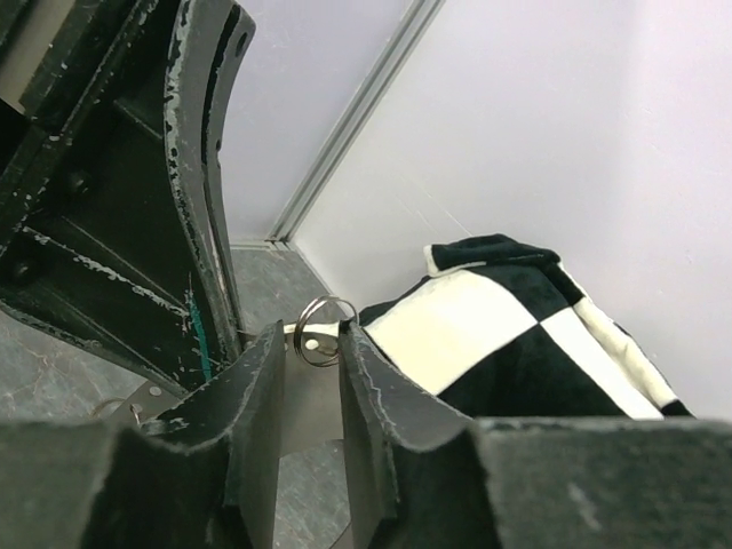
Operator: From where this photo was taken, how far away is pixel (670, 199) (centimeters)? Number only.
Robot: 60.6
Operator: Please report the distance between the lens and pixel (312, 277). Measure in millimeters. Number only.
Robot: 873
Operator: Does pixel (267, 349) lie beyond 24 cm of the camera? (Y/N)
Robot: N
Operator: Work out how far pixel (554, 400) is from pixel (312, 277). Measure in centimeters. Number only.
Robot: 47.5
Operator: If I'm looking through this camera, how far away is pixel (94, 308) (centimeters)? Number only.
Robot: 13.3
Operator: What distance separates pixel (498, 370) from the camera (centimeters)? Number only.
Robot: 52.7
